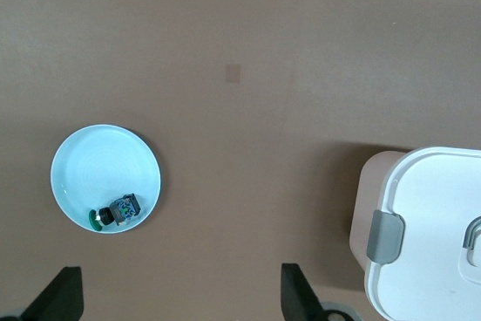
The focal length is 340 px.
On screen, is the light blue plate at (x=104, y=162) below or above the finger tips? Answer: above
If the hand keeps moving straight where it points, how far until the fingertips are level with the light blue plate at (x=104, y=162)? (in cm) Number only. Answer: 40.9
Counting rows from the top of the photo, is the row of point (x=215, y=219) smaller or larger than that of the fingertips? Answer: smaller
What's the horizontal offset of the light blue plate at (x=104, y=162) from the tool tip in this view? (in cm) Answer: left by 16.1
